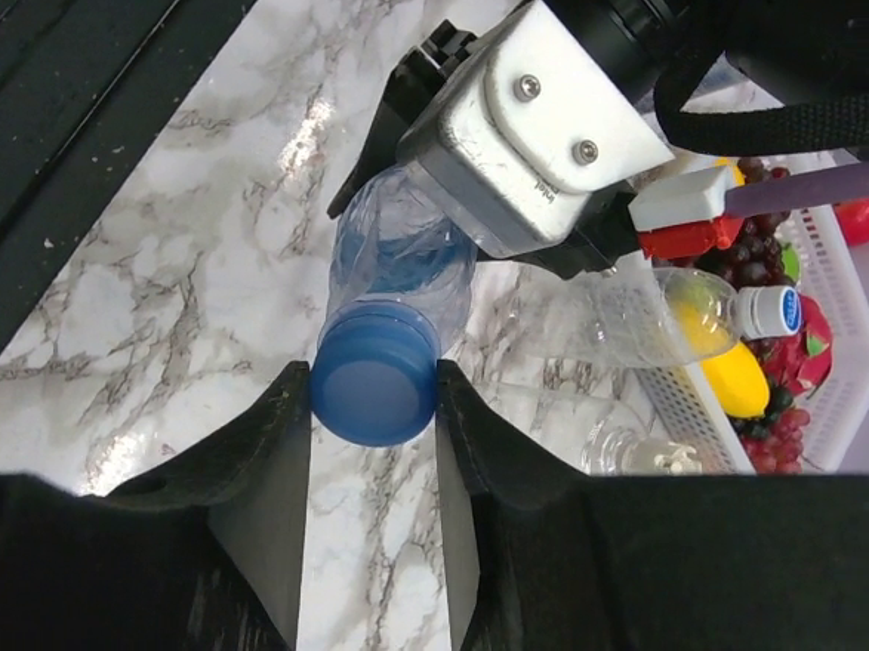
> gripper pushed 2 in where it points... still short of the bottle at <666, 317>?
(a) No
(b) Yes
b
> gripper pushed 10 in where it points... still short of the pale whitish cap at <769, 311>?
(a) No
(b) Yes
a
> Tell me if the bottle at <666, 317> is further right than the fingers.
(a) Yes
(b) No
a
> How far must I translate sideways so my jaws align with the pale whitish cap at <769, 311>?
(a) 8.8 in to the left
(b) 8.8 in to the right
b
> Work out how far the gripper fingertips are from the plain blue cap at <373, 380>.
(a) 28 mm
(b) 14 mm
b
